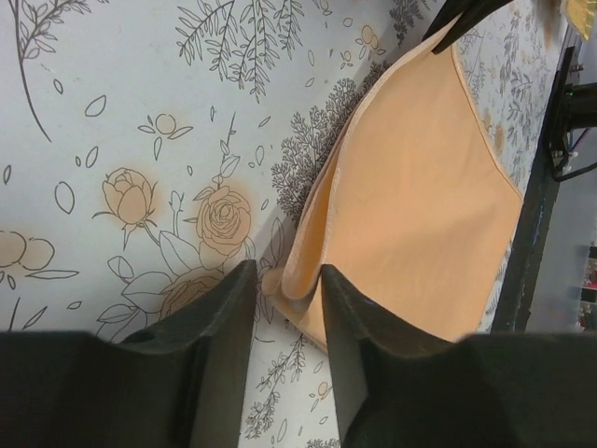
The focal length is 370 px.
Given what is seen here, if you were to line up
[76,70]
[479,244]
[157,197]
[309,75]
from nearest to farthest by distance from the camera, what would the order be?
[76,70], [157,197], [309,75], [479,244]

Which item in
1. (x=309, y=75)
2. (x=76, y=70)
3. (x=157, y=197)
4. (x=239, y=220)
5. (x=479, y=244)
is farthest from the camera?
(x=479, y=244)

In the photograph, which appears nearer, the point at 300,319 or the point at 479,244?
the point at 300,319

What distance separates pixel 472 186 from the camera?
0.305m

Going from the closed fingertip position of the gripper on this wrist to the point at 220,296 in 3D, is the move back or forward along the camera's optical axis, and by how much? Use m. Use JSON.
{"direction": "back", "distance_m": 0.046}

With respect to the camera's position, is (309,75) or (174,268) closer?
(174,268)

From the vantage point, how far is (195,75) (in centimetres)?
13.9

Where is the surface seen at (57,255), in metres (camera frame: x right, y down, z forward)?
(-0.072, 0.009, 0.112)

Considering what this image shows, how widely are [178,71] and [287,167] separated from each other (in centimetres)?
6.4

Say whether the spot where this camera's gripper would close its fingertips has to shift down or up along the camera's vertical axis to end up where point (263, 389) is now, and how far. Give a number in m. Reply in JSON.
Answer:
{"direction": "down", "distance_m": 0.059}

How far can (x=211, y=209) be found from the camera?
0.148m

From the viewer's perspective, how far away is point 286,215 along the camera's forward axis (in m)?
0.177

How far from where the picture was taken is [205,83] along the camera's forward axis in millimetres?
143

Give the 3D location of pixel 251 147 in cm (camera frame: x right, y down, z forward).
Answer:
(-1.7, -3.5, 16.0)

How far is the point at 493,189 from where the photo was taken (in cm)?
33.3

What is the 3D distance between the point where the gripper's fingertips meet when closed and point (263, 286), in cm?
2.4

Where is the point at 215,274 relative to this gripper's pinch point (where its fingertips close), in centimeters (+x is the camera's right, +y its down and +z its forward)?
(-3.0, 0.2, 0.2)

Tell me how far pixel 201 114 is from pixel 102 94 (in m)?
0.036

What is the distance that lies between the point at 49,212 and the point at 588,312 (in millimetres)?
1036

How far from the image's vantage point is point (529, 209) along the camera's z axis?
0.459 m

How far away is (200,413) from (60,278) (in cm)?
7.7

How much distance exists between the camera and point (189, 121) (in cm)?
13.9

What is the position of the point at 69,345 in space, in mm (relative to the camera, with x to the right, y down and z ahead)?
(-20, 11, 33)

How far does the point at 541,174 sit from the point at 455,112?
0.298 metres

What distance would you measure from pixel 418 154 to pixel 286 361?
0.160m

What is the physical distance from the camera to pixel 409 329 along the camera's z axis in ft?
0.266

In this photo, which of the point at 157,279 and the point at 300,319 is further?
the point at 300,319
